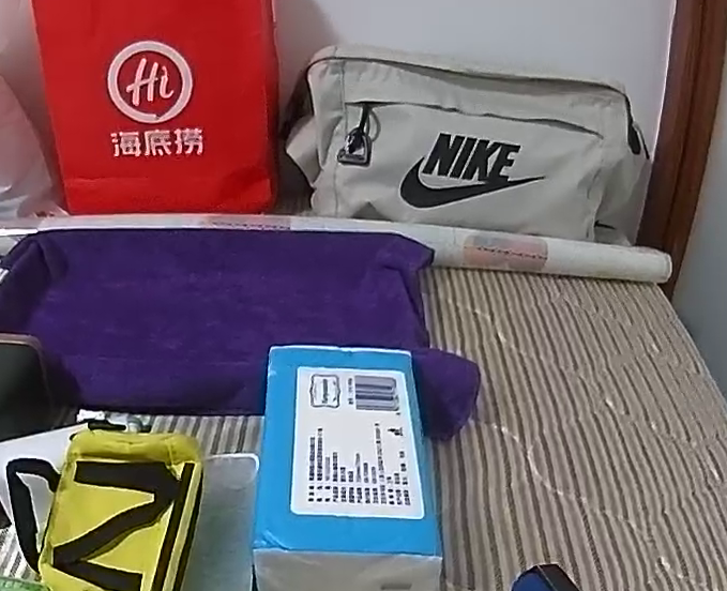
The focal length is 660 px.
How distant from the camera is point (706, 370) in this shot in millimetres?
536

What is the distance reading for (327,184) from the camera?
65.5 centimetres

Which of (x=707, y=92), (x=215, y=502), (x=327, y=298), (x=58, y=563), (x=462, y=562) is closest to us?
(x=58, y=563)

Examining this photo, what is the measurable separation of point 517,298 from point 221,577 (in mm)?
405

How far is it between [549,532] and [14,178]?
1.972ft

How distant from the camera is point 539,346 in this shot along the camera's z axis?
0.539 m

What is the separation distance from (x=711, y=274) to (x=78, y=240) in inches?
28.07

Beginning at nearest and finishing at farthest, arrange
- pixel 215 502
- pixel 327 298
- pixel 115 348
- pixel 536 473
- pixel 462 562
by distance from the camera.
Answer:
pixel 215 502, pixel 462 562, pixel 536 473, pixel 115 348, pixel 327 298

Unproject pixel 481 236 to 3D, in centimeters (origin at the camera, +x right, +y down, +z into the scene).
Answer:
(11.3, -5.7, 62.2)

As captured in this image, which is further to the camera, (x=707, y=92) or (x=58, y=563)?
(x=707, y=92)

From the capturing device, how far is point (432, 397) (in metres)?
0.422

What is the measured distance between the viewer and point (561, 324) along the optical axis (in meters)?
0.571

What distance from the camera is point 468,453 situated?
424 millimetres

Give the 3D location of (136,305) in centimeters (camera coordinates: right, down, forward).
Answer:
(-19.0, 0.7, 53.2)

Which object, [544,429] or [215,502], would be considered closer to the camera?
[215,502]

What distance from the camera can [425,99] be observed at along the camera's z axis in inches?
24.56

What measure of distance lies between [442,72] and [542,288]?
0.229 m

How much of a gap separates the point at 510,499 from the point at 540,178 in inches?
13.57

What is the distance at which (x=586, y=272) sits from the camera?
0.637 metres

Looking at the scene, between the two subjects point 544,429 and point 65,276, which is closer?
point 544,429

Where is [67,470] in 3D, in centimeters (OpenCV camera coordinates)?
(-14.5, 8.6, 29.5)

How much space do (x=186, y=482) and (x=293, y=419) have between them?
0.259 feet

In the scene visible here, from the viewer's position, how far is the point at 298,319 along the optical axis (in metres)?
0.525
